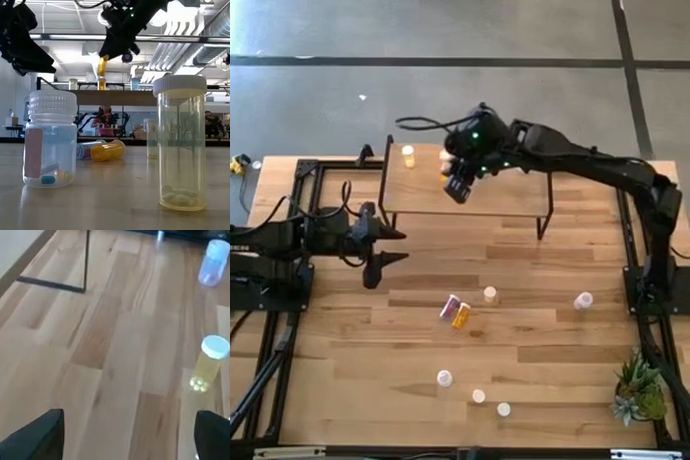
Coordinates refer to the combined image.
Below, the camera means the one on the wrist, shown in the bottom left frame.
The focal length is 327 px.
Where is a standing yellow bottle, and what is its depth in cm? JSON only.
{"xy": [211, 362], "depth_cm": 31.8}
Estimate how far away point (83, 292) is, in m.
0.47
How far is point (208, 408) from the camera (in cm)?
33.8
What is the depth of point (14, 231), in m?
0.26
